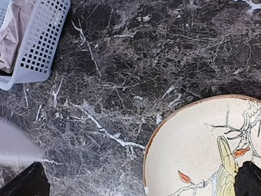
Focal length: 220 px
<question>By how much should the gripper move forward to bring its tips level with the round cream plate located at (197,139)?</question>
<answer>13.7 cm</answer>
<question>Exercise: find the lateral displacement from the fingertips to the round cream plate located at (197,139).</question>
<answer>6.9 cm right</answer>
